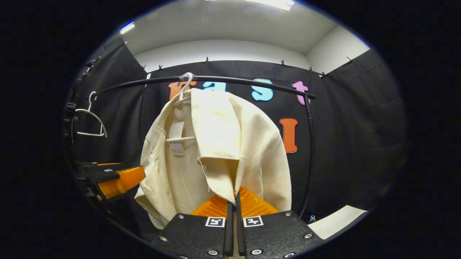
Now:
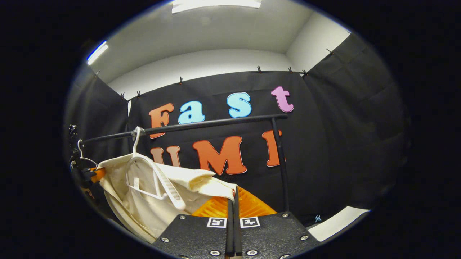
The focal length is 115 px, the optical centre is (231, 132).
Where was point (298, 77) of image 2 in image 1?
[317, 77]
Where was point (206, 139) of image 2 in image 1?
hidden
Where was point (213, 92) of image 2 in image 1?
[237, 75]
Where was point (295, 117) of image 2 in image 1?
[311, 111]
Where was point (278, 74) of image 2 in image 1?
[300, 70]
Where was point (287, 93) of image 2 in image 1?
[306, 89]
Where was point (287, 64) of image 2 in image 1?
[308, 65]
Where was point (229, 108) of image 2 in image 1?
[253, 90]
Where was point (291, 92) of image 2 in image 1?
[309, 88]
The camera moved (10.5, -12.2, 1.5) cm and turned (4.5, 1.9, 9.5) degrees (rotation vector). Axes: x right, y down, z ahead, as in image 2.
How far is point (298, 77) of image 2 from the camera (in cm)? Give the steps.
Match in image 1: (317, 77)
Lens distortion: too large to triangulate
Estimated depth ≈ 104.6 cm
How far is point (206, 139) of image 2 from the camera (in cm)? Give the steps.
Match in image 1: hidden, so can't triangulate
Estimated depth ≈ 87.6 cm
